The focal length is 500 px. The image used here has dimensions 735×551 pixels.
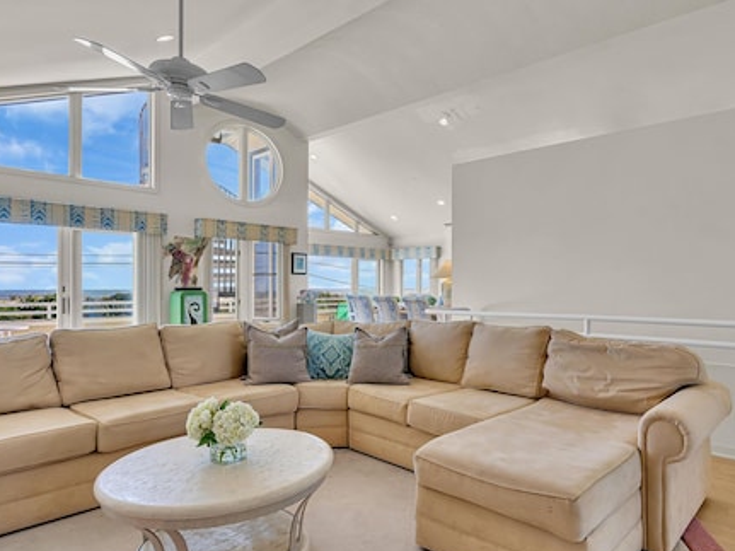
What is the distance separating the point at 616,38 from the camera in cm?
404

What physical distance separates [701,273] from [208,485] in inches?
161

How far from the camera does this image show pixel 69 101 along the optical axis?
6.02m

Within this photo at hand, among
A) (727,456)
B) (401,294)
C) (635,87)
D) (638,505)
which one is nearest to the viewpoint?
(638,505)

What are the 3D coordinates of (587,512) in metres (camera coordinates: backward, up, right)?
(-1.61, -0.81, 0.75)

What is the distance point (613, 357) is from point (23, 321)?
5.98 meters

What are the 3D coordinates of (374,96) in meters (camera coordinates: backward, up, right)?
(-6.11, 2.18, 0.11)

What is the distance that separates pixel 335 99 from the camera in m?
6.56

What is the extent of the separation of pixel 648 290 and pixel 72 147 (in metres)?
6.31

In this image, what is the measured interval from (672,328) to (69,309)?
638cm

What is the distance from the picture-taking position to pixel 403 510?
2.54 metres

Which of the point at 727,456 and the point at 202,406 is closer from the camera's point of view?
the point at 202,406

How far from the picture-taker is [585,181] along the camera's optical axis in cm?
475

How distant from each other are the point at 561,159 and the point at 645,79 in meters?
1.19

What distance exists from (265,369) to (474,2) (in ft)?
11.4

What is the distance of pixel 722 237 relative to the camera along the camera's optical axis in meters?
3.88

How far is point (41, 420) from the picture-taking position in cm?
276

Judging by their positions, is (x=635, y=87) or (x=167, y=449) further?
(x=635, y=87)

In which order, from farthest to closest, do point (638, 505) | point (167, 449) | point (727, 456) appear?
1. point (727, 456)
2. point (167, 449)
3. point (638, 505)

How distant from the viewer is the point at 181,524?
1757mm

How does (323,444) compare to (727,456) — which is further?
(727,456)

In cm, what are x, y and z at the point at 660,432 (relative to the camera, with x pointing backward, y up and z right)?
(-192, -64, 120)

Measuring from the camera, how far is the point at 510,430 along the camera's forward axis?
2.26 meters
